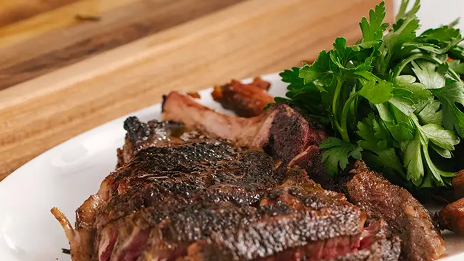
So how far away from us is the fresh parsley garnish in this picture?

Looks like 69.9 cm.

